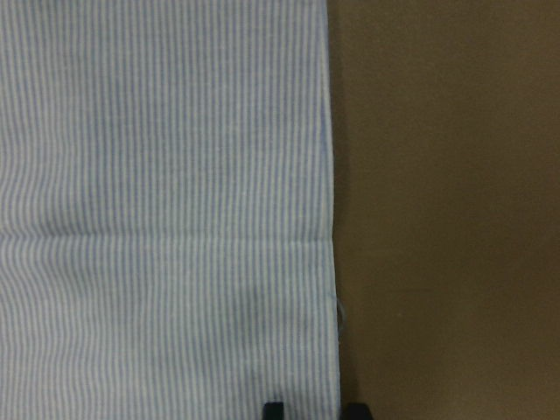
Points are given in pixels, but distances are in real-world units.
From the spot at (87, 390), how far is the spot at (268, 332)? Approximately 7.2 centimeters
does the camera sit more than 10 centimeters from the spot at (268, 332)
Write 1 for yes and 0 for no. 1
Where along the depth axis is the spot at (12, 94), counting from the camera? Approximately 14.4 centimeters
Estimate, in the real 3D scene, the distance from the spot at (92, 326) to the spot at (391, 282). Approximately 11.2 centimeters
